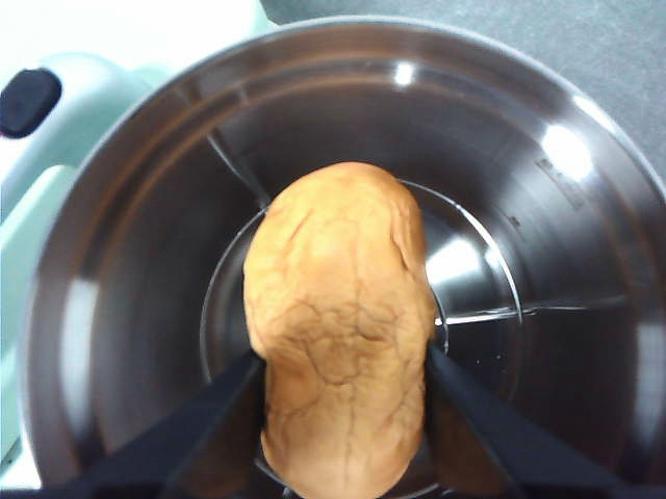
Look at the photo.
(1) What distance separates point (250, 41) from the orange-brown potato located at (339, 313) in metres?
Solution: 0.068 meters
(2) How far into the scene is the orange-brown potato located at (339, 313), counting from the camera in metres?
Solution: 0.106 meters
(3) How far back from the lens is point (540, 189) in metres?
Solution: 0.129 meters
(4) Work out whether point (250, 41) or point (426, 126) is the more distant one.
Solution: point (426, 126)
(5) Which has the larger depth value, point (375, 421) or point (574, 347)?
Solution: point (574, 347)
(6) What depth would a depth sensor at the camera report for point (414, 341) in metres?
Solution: 0.107 meters
